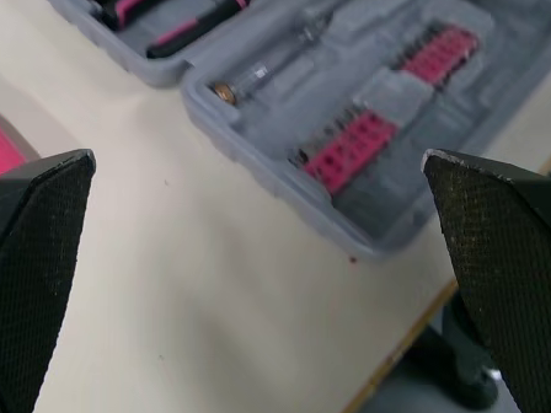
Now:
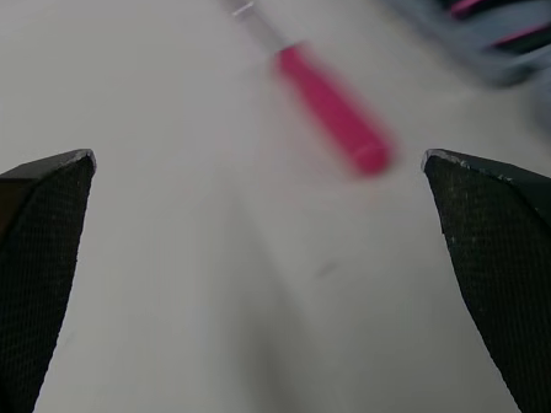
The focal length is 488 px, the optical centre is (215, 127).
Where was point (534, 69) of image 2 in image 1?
[190, 66]
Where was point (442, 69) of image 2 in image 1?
[113, 75]
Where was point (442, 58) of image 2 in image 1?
[113, 62]
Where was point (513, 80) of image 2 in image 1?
[172, 80]
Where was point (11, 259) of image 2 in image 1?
on the gripper
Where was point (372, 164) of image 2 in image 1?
hidden
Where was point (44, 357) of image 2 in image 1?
on the gripper
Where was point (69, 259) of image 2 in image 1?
on the gripper
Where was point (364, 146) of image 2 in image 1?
hidden
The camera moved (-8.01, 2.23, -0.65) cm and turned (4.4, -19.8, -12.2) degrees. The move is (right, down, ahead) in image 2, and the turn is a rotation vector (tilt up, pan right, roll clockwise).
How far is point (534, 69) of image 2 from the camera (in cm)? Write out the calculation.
In image 1: (190, 66)
Lens distortion: small
Corrected for the turn = (190, 66) rotated by (-4.4, 19.8, 12.2) degrees = (372, 116)
Disparity in x = 372 − 534 = -162 px
Pixels from centre = 372 − 215 = 157 px
Depth = (focal length × move right − pixels from centre × move ahead) / disparity = (488 × (-8.01) − 157 × (-0.65)) / (-162) = (-3908.88 − (-102.05)) / (-162) = -3806.83 / (-162) = 23.5 cm
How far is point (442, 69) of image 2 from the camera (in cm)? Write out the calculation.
In image 1: (113, 75)
Lens distortion: small
Corrected for the turn = (113, 75) rotated by (-4.4, 19.8, 12.2) degrees = (292, 111)
Disparity in x = 292 − 442 = -150 px
Pixels from centre = 292 − 215 = 77 px
Depth = (focal length × move right − pixels from centre × move ahead) / disparity = (488 × (-8.01) − 77 × (-0.65)) / (-150) = (-3908.88 − (-50.05)) / (-150) = -3858.83 / (-150) = 25.7 cm
